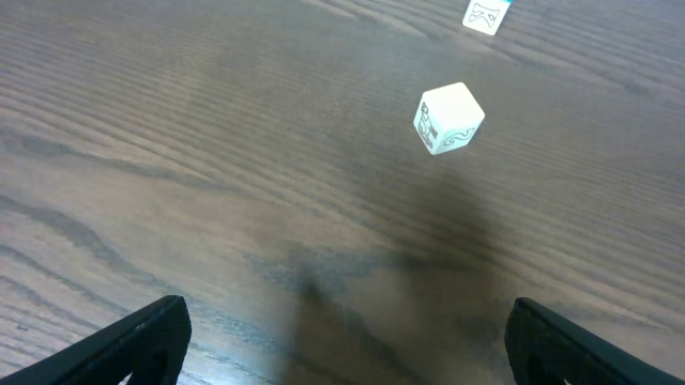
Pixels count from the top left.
### How much should the hand move in the plane perpendicular to the gripper's axis to point right at the white block seen at (x=451, y=116)? (in metres)
Move the gripper 0.064 m right and 0.022 m up.

### gripper pushed 0.3 m where it points... still short of the white block seen at (x=451, y=116)? Yes or no?
no

